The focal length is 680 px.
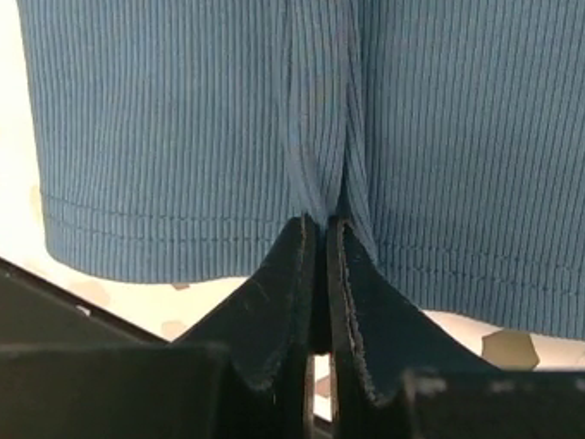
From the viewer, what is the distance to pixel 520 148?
13.6 cm

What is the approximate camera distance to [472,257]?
15.0cm

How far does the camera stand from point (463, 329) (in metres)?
0.167

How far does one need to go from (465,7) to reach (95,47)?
8.3 centimetres

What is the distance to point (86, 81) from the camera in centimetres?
15.8

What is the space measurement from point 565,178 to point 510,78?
0.080 feet

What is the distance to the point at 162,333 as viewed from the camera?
0.206m

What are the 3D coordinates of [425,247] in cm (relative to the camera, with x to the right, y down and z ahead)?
(3.0, 0.6, 15.1)

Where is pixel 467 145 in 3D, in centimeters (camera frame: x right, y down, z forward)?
(3.6, -1.5, 13.9)

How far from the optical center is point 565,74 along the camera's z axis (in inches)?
5.00

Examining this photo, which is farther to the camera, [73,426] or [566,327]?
[566,327]

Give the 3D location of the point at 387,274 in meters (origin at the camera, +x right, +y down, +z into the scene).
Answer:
(0.022, 0.012, 0.156)

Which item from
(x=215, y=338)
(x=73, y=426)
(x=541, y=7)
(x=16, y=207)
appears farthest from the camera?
(x=16, y=207)

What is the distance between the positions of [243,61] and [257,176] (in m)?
0.027

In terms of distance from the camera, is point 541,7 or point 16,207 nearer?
point 541,7

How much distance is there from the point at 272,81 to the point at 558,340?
0.090 m

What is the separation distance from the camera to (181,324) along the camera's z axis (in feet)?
0.661

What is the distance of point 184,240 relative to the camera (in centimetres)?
16.6

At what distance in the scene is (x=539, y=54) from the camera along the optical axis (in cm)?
12.6

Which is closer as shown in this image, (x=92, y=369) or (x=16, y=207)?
(x=92, y=369)

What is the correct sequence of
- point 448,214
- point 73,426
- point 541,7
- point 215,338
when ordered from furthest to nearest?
1. point 448,214
2. point 541,7
3. point 215,338
4. point 73,426

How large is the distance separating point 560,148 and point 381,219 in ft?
0.134
